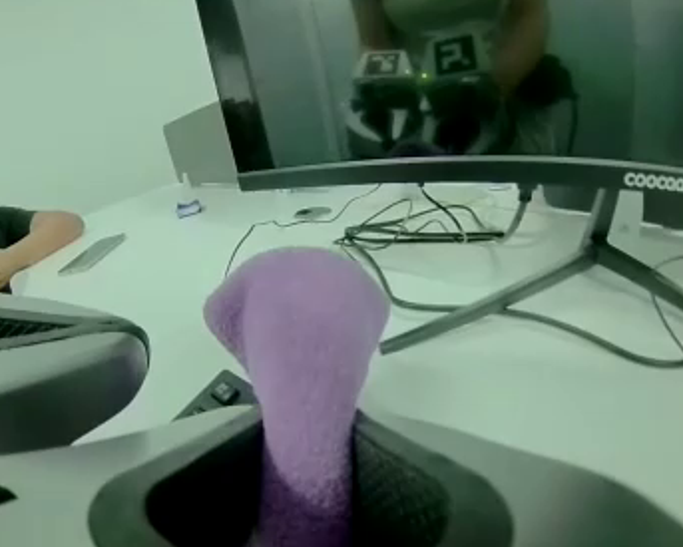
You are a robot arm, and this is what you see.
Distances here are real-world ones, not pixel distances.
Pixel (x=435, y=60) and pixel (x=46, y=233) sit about 91 centimetres from each other.
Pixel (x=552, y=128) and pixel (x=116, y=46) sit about 223 centimetres from each other.
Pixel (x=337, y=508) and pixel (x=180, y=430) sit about 5 centimetres from each other.
